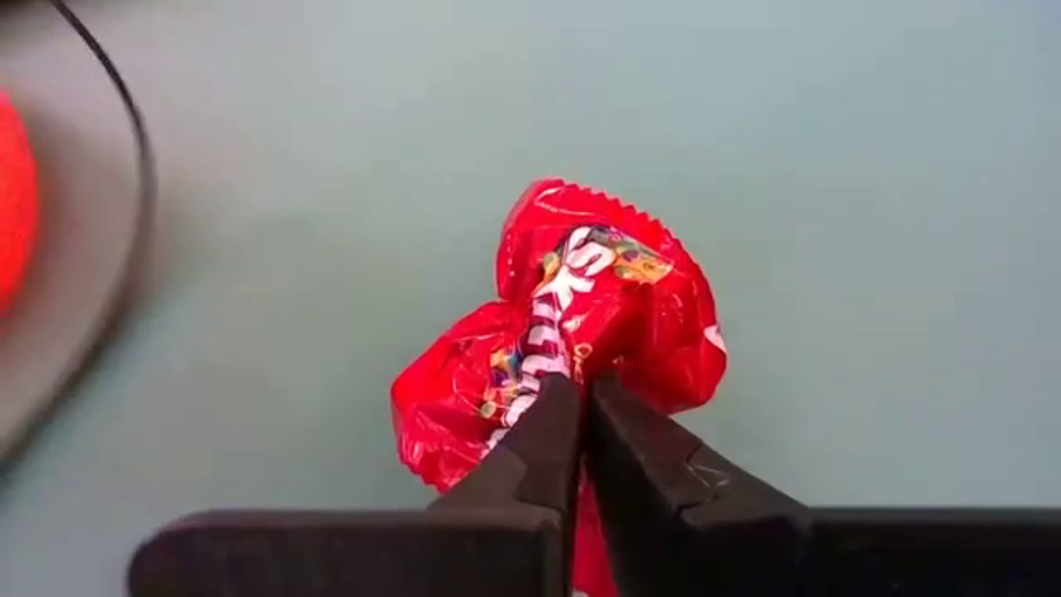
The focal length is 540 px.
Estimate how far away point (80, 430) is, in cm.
17.7
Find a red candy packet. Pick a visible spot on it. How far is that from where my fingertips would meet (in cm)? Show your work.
Where the fingertips would meet: pixel (584, 398), depth ≈ 11.0 cm
Red candy packet: pixel (602, 307), depth ≈ 11.2 cm
Ahead = object depth − fingertip depth = 11.2 − 11.0 = 0.2 cm
Right of the fingertips ≈ 0.4 cm
Down from the fingertips ≈ -1.8 cm
Total distance = √(ahead² + right² + down²) = √(0.2² + 0.4² + (-1.8)²) = 1.9 cm
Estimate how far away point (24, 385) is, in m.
0.179
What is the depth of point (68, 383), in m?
0.180
